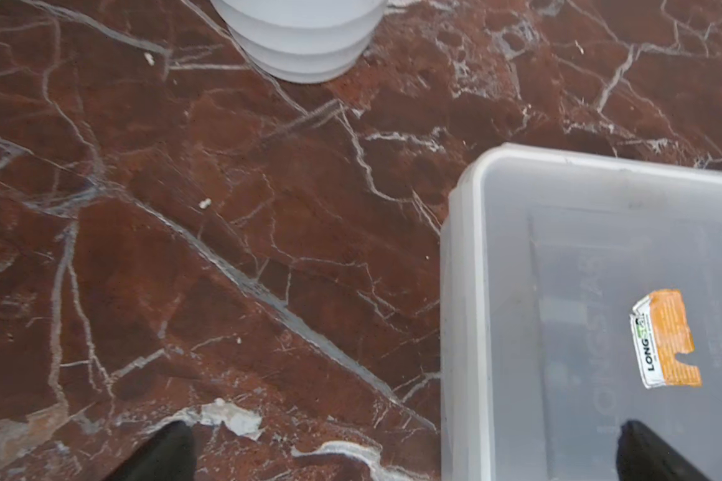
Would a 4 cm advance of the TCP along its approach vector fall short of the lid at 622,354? yes
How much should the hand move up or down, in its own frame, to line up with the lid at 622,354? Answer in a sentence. Move the gripper 4.9 cm down.
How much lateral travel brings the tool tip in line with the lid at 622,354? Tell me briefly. Just about 9.4 cm right.
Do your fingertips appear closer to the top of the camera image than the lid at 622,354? No.
